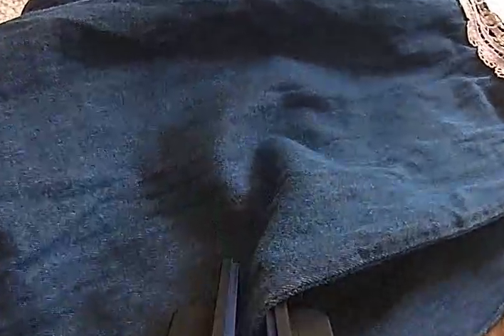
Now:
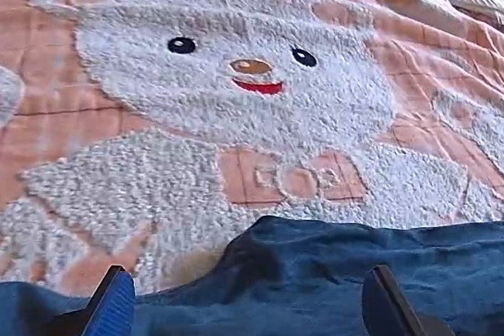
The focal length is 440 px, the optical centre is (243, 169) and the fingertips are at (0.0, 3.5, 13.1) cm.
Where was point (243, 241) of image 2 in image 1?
[33, 2]
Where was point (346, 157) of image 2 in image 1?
out of view
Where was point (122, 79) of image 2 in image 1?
out of view
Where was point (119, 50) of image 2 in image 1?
out of view
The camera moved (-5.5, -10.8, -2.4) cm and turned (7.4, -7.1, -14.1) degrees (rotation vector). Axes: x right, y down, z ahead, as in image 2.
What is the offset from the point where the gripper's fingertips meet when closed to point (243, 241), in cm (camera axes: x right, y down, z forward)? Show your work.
Match in image 1: (33, 2)
Lens distortion: too large to triangulate
Depth by eye: about 22.0 cm
Right of the camera = (x - centre x) * depth / focal length = (243 - 243) * 22.0 / 440 = 0.0 cm
Down from the camera = (y - centre y) * depth / focal length = (241 - 169) * 22.0 / 440 = 3.6 cm
From the fingertips = (right, down, depth) - fingertips = (0.0, 3.6, 22.0) - (0.0, 3.5, 13.1) = (0.0, 0.1, 8.9) cm
Between the fingers? no
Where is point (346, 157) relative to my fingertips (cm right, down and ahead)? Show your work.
Match in image 1: out of view, so can't triangulate
Depth by eye: about 32.3 cm
Right of the camera = (x - centre x) * depth / focal length = (346 - 243) * 32.3 / 440 = 7.6 cm
Down from the camera = (y - centre y) * depth / focal length = (157 - 169) * 32.3 / 440 = -0.9 cm
From the fingertips = (right, down, depth) - fingertips = (7.6, -0.9, 32.3) - (0.0, 3.5, 13.1) = (7.6, -4.4, 19.2) cm
Between the fingers? no
